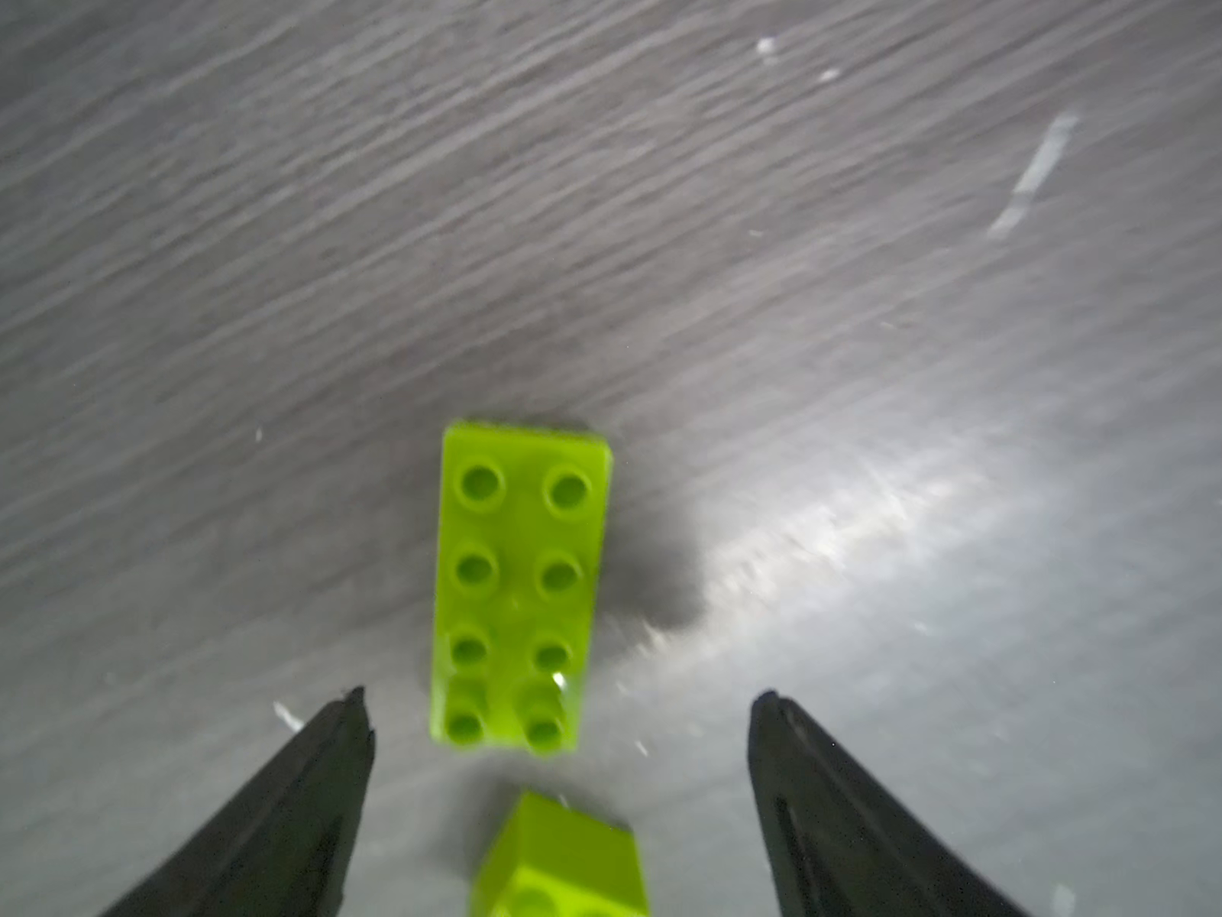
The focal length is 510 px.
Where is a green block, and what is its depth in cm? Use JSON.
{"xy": [523, 482], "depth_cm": 9.3}
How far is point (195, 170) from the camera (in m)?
0.092
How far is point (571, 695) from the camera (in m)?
0.104
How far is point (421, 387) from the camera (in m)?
0.102
